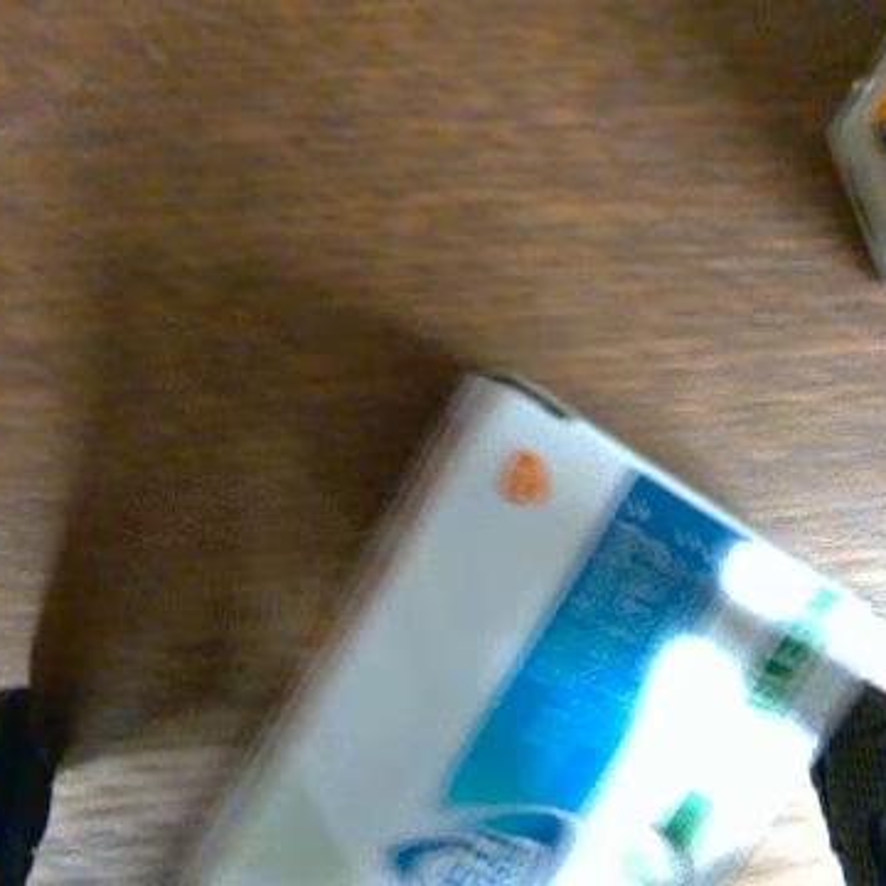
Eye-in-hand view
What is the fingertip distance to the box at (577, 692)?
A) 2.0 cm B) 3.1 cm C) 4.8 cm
A
